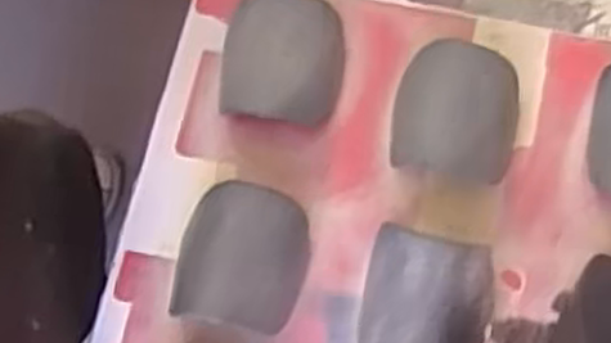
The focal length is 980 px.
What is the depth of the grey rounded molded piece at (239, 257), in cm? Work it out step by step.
Edge pixels: (257, 184), (227, 324)
Real span: about 9.7 cm
Span in pixels = sqrt((257 - 227)^2 + (324 - 184)^2) = 143 px
Depth = focal length * real span / span in pixels = 980 * 9.7 / 143 = 66.5 cm
